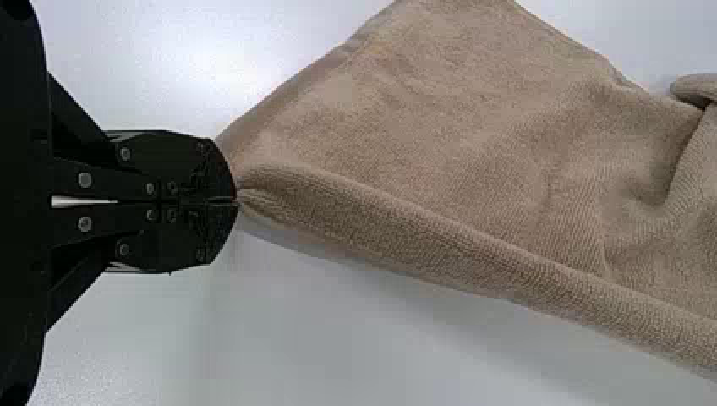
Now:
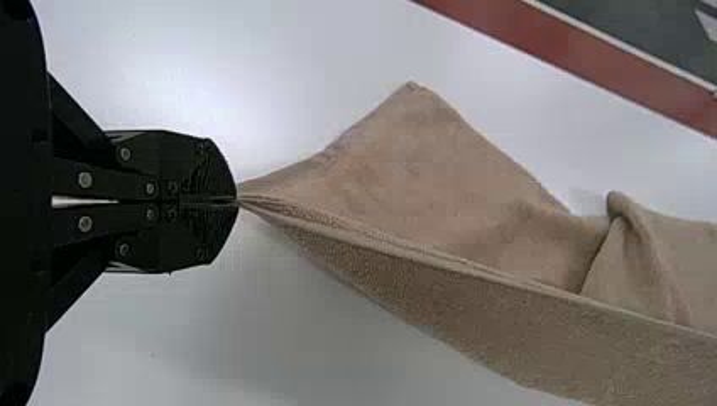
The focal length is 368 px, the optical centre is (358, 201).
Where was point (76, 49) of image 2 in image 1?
out of view
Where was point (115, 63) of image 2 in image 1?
out of view
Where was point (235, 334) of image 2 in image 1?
[241, 250]
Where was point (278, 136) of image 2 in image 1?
[281, 36]
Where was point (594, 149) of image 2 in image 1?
[666, 41]
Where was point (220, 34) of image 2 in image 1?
out of view
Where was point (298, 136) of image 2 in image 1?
[305, 35]
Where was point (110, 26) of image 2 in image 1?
out of view
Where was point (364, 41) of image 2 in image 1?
out of view
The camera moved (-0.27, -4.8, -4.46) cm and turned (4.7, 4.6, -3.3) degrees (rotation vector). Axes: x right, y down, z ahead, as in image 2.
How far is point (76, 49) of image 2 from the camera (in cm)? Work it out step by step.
Match in image 1: out of view, so can't triangulate
Depth ≈ 31.5 cm
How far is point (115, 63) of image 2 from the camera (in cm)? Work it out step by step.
Match in image 1: out of view, so can't triangulate
Depth ≈ 32.0 cm
